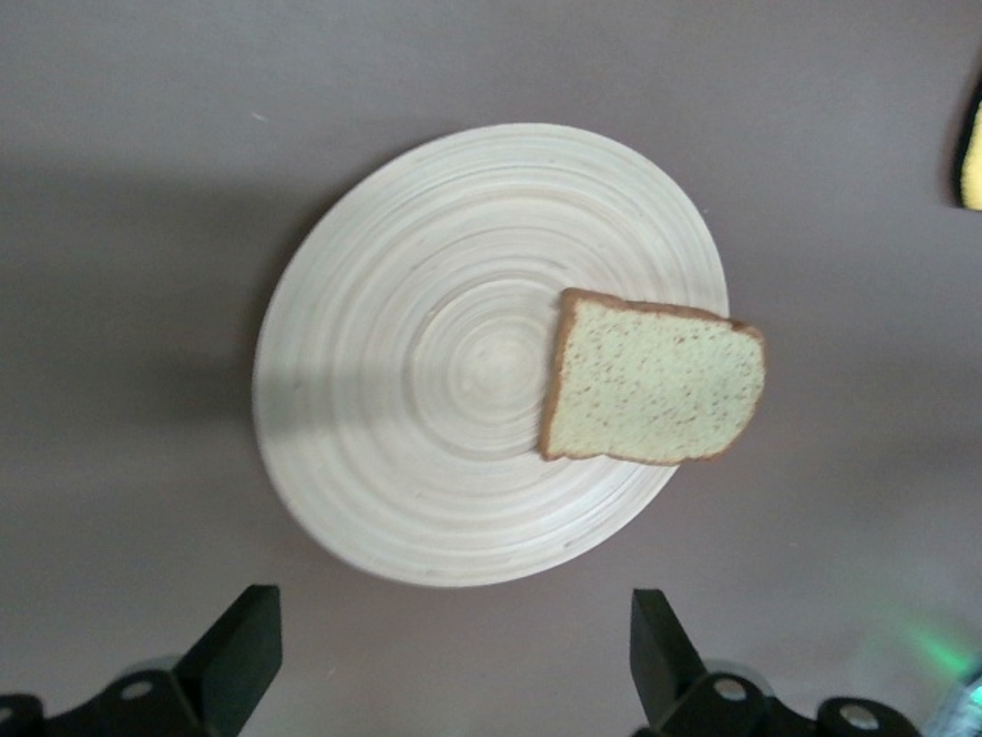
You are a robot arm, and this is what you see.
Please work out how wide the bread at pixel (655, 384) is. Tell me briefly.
Around 142 mm across.
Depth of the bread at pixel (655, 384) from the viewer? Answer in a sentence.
It's 388 mm away.
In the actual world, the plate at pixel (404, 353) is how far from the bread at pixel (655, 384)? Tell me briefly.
163 mm or so.
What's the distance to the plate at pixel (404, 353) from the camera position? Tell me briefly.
Around 352 mm.
